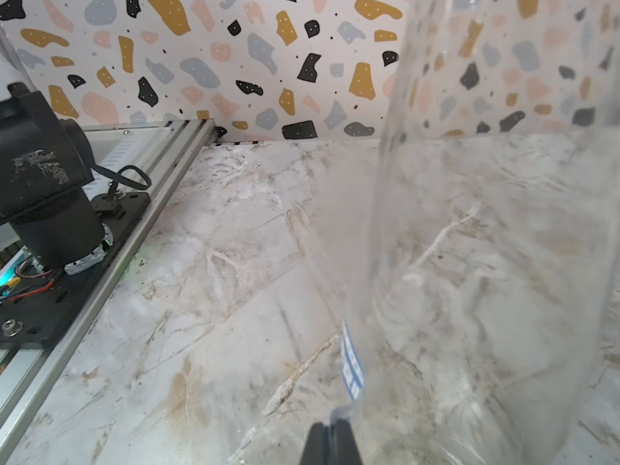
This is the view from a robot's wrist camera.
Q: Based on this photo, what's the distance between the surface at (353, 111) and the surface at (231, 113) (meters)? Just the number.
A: 0.202
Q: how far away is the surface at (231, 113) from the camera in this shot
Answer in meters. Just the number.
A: 0.621
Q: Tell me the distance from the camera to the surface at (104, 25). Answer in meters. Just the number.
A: 0.561
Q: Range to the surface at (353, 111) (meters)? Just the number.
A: 0.595
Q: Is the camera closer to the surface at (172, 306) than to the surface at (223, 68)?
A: Yes.
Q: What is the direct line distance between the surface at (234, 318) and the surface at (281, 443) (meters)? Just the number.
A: 0.108
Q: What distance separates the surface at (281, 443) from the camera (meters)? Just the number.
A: 0.236
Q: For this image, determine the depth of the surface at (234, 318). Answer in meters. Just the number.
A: 0.315
